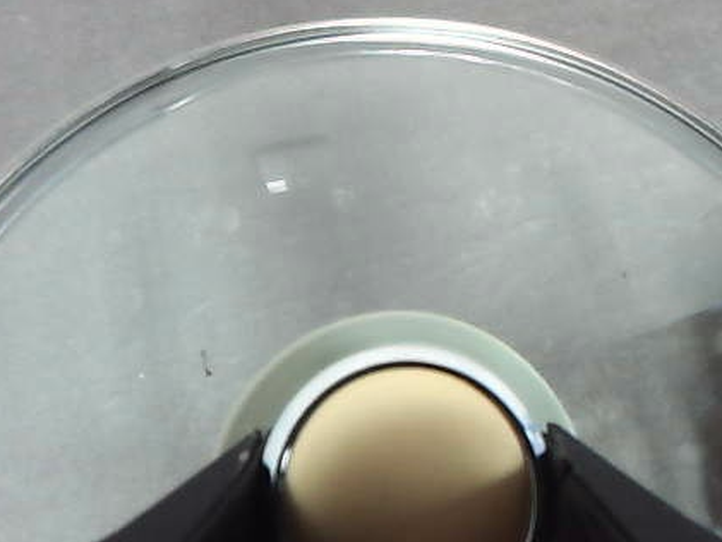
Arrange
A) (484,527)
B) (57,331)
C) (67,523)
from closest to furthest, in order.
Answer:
(484,527), (67,523), (57,331)

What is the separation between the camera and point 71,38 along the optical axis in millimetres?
525

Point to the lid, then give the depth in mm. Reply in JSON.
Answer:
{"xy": [359, 227], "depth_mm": 461}

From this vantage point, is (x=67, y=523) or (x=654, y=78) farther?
(x=654, y=78)

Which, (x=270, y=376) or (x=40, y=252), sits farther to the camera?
(x=40, y=252)

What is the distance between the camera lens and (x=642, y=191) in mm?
456

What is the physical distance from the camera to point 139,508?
403mm

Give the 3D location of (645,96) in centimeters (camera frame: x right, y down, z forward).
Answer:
(6.8, -4.1, 18.3)

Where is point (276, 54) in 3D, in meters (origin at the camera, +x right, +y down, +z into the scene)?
(-0.019, -0.049, 0.179)

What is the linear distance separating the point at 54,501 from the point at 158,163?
0.201 m

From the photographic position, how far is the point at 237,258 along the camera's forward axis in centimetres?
45.6

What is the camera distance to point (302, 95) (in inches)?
19.48

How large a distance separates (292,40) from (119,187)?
0.325 meters

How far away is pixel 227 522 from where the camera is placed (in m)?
0.101

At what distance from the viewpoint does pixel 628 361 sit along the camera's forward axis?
0.418 metres

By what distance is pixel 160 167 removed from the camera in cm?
48.1

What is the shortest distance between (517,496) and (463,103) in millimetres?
405

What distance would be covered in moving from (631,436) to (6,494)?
1.068 feet
